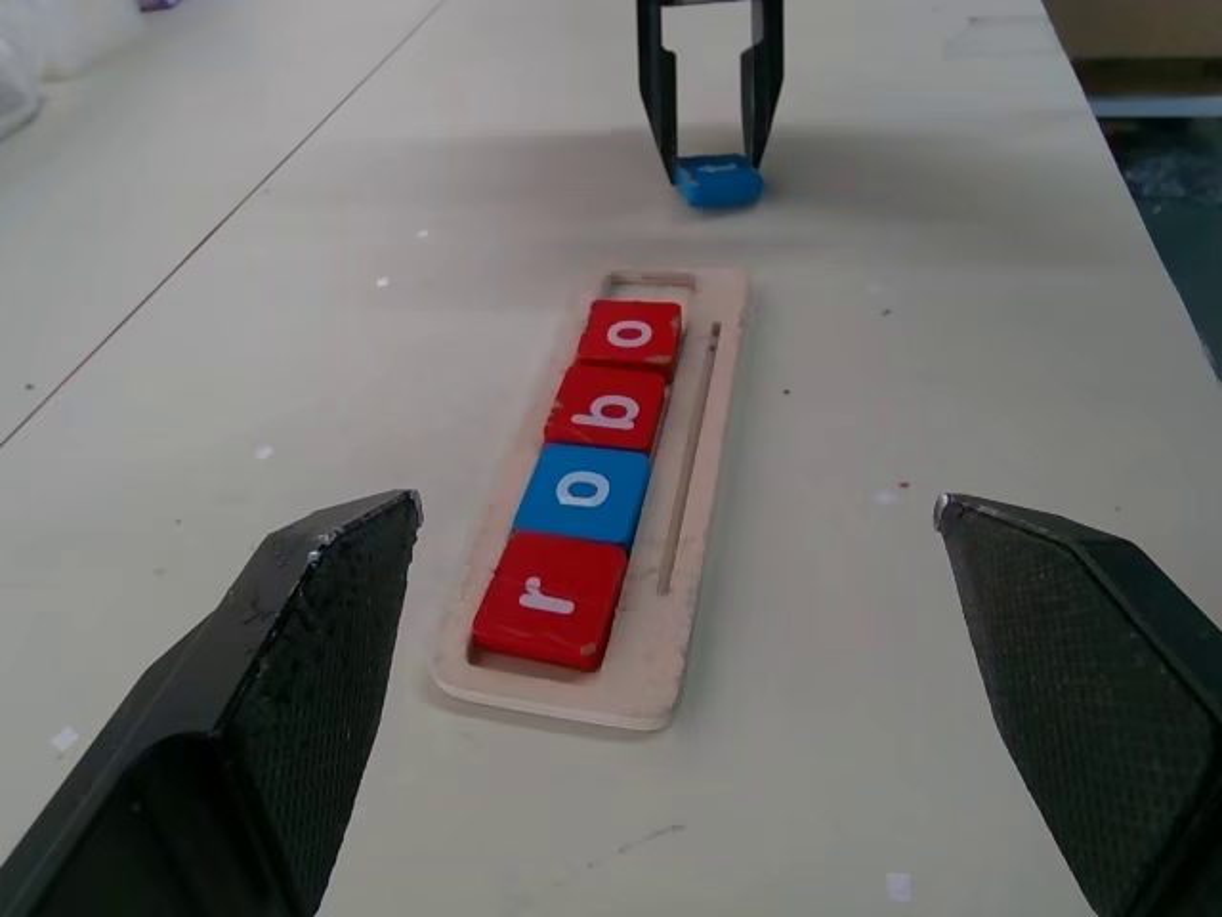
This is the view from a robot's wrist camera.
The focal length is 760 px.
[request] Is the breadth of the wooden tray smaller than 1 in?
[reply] no
